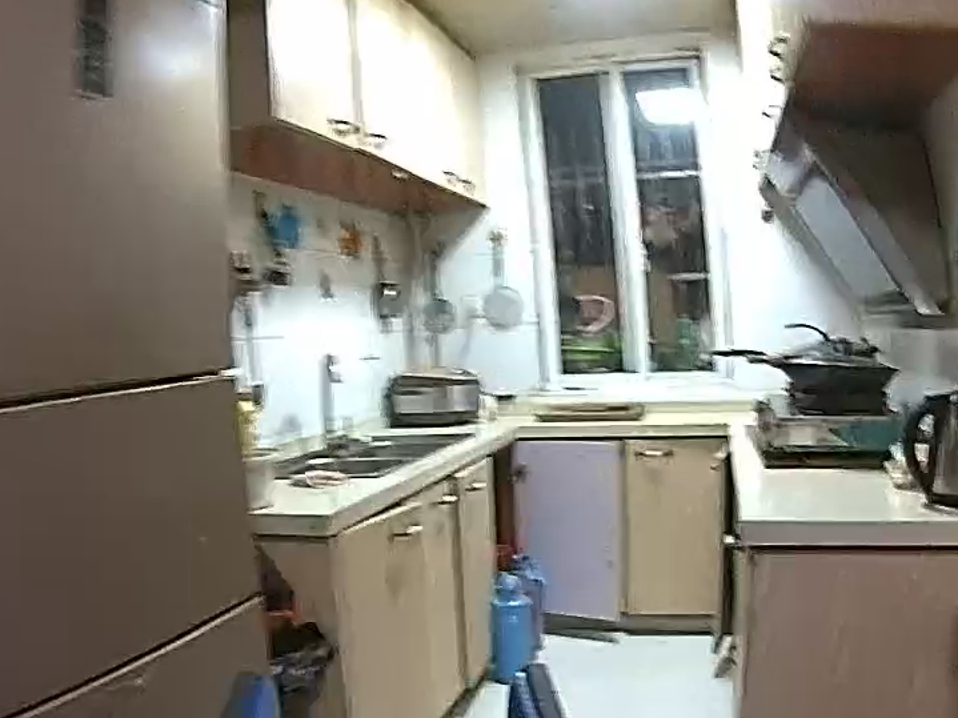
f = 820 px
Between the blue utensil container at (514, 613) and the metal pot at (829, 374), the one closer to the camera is the metal pot.
